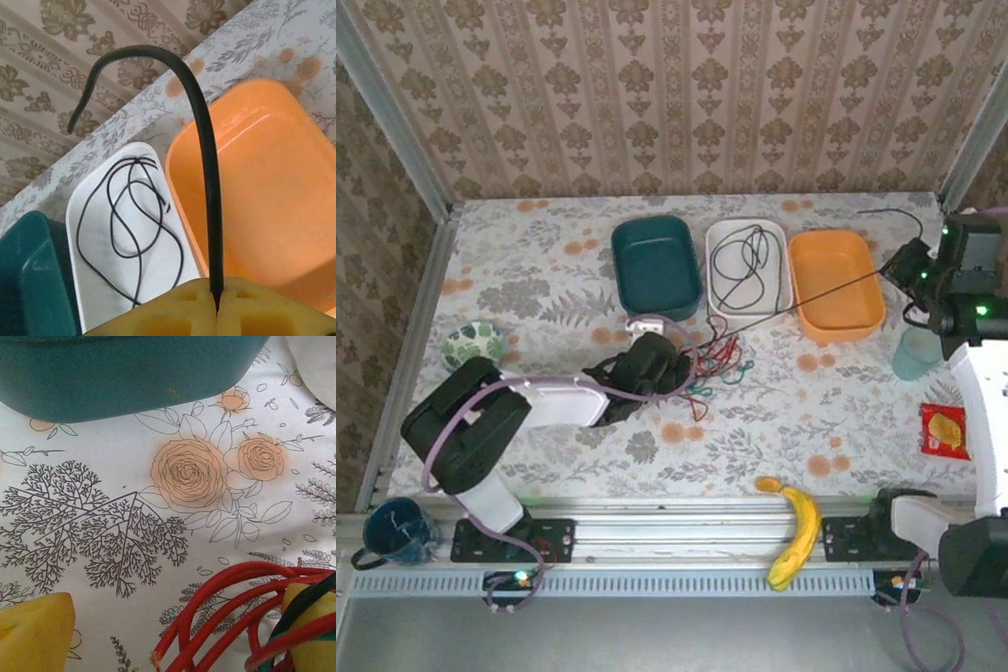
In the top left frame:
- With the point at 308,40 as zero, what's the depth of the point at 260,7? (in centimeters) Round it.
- The range offset of the point at 260,7 beyond the point at 308,40 is 6cm.
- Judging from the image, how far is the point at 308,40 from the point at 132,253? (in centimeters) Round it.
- Straight-line distance, the point at 308,40 to the point at 132,253: 36cm.
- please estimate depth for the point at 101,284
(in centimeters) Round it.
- Along the camera's viewing axis, the point at 101,284 is 47cm out.
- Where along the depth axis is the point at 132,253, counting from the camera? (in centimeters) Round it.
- Judging by eye, the point at 132,253 is 48cm from the camera.
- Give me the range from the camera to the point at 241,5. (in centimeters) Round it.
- From the viewpoint of this photo, the point at 241,5 is 52cm away.
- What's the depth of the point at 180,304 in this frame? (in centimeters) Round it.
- The z-distance from the camera to the point at 180,304 is 8cm.
